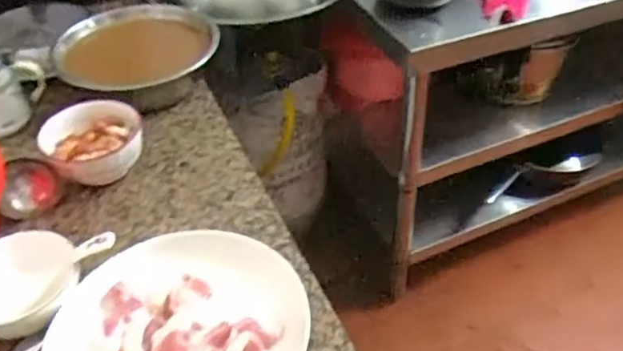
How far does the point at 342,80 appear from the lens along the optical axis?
4.130 ft

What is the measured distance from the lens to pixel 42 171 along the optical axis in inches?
28.00

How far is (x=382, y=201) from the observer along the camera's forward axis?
56.34 inches

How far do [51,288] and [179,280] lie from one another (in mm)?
126

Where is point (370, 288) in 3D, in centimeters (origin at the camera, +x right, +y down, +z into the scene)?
(14.9, 28.2, 148.7)

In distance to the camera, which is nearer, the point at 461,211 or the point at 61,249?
the point at 61,249

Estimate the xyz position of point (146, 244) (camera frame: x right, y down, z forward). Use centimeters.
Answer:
(-16.3, 6.8, 60.3)

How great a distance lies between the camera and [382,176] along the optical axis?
1407mm

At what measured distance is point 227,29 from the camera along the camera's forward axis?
3.621 feet

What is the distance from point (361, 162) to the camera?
1404 mm

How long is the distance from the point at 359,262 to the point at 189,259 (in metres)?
0.92

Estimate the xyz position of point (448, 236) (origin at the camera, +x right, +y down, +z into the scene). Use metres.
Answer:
(0.337, 0.149, 1.439)

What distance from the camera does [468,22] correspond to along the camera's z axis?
0.98 metres

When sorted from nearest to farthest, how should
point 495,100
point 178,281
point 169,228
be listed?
point 178,281 < point 169,228 < point 495,100

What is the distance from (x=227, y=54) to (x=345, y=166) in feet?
1.34

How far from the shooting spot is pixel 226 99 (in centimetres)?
125.9

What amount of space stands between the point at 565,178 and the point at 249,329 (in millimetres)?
1219

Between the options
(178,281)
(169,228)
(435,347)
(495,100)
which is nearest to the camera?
(178,281)

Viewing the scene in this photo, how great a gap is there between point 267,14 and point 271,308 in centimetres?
67.6

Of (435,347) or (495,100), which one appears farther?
(435,347)

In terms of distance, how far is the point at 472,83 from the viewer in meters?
1.15

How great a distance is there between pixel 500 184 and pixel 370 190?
322mm

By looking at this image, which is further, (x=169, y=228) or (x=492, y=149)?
(x=492, y=149)
